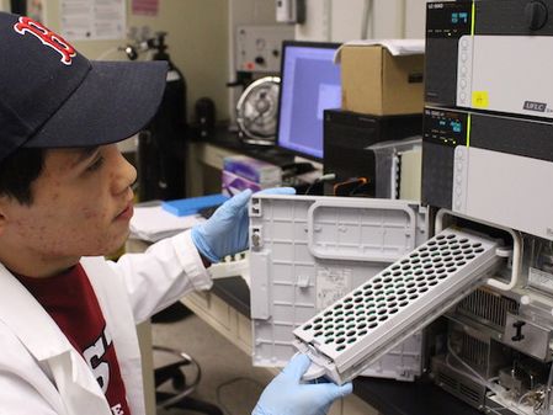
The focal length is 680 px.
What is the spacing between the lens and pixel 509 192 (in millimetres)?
1030

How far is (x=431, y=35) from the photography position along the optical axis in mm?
1120

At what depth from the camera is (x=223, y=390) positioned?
287 cm

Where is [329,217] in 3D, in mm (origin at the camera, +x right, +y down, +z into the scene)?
(99, 19, 1282)

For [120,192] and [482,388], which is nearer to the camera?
[120,192]

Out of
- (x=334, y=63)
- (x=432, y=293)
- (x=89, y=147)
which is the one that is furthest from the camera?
(x=334, y=63)

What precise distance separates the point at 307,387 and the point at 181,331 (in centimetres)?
239

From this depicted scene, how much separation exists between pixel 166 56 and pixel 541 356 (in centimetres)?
251

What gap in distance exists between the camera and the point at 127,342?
1.27 meters

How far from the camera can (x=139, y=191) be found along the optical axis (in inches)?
129

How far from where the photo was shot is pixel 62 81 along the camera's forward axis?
2.85ft

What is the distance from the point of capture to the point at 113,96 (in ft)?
2.98

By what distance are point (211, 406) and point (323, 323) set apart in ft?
5.29

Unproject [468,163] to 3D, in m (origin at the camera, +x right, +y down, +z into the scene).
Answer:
(0.31, -0.07, 1.09)

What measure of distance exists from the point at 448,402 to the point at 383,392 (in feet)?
0.38

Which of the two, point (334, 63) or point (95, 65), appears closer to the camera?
point (95, 65)

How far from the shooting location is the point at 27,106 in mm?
827

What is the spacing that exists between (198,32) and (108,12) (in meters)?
0.47

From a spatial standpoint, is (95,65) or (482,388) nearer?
(95,65)

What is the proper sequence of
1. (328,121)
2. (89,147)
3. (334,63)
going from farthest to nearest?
1. (334,63)
2. (328,121)
3. (89,147)

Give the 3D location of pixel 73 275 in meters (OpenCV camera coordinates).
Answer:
(-0.34, 0.11, 1.13)

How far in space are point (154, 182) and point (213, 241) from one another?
179 cm

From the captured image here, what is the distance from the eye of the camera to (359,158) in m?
1.57
